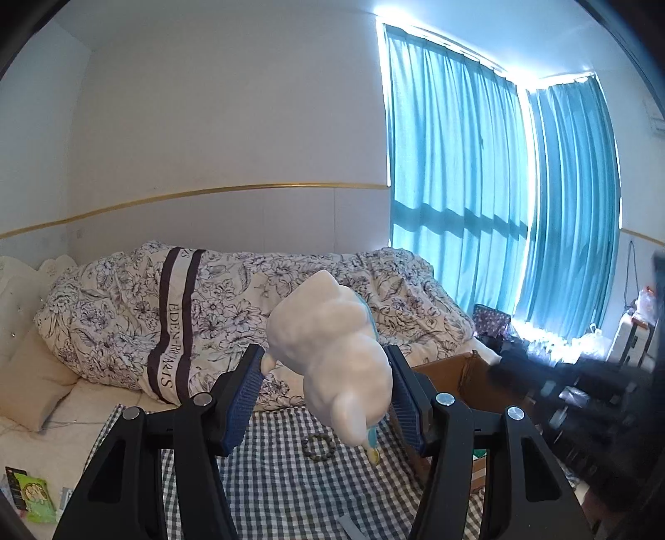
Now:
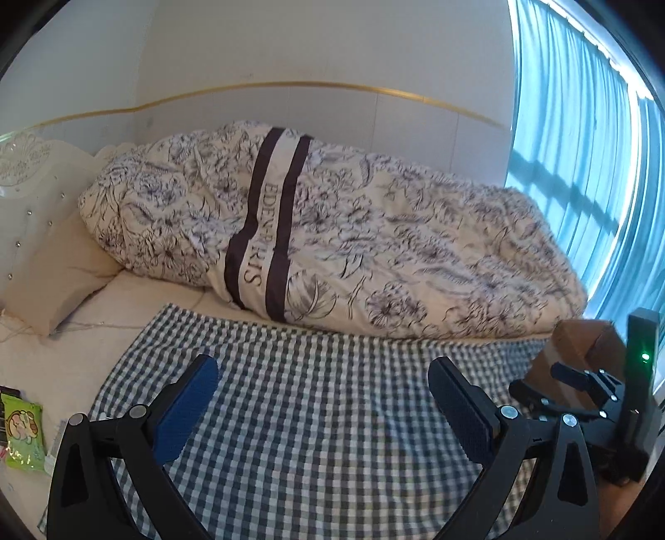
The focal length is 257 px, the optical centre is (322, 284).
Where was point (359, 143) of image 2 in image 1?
[251, 238]
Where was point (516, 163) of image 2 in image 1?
[400, 213]
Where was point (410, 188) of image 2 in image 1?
[280, 283]
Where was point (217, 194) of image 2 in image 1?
[137, 315]
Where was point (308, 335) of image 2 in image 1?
hidden
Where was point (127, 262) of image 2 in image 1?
[82, 373]
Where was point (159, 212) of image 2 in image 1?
[98, 336]
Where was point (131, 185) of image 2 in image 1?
[74, 313]
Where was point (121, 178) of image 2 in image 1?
[66, 306]
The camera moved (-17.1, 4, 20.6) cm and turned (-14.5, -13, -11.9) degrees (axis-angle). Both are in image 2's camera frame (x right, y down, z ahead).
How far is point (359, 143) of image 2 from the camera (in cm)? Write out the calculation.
In image 1: (251, 238)
Lens distortion: too large to triangulate
Depth by eye ≈ 102.1 cm
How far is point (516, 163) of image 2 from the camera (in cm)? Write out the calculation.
In image 1: (400, 213)
Lens distortion: too large to triangulate
Depth by eye ≈ 100.7 cm
